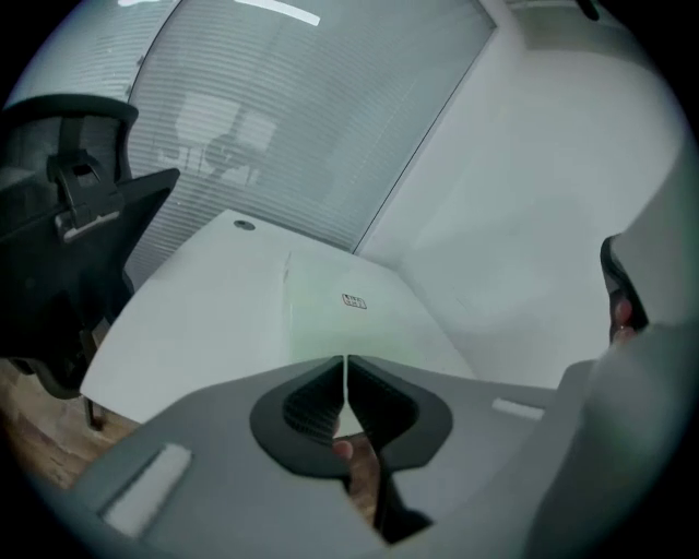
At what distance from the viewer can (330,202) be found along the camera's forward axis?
22.49 inches

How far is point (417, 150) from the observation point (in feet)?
1.715

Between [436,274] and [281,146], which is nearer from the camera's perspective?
[281,146]

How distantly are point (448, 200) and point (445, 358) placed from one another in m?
0.660

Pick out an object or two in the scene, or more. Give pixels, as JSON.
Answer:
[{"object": "sheet", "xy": [348, 317]}]

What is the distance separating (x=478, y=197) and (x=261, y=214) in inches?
33.04

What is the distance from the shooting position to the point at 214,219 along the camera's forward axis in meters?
0.369

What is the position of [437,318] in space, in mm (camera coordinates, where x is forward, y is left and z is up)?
(596, -354, -163)

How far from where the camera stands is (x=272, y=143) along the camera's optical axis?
0.393 meters

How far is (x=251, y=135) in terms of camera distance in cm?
35.8

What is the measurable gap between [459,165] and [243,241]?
922mm

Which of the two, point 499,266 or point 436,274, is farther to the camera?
point 436,274

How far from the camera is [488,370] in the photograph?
0.396m

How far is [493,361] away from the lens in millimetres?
393

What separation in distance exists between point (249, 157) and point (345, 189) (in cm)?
33.9

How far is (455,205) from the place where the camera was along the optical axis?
0.610 metres

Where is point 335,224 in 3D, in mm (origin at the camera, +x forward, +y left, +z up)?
(631, 48, 209)

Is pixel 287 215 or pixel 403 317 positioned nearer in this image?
pixel 403 317
